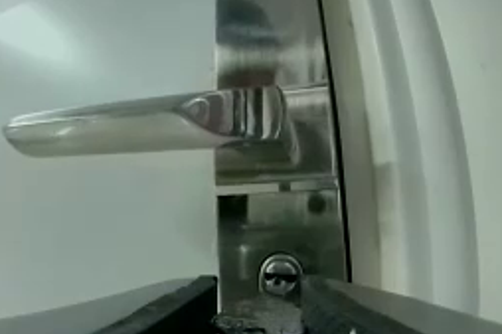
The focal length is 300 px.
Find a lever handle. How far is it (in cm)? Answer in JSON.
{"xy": [214, 119], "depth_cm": 10.1}
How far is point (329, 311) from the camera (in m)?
0.083
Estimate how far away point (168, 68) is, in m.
0.190
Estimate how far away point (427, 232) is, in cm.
10.7
